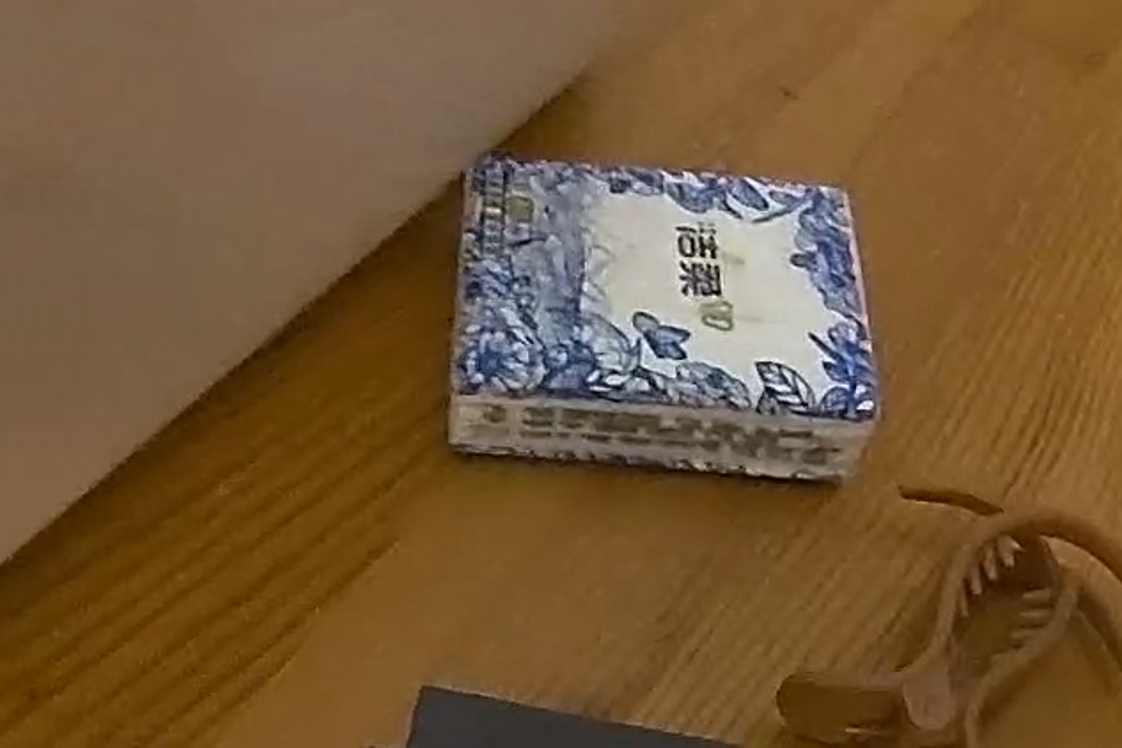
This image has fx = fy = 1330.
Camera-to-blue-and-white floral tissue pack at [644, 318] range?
About 19.2 centimeters from the camera.
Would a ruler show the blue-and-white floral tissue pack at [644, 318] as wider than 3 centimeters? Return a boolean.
true
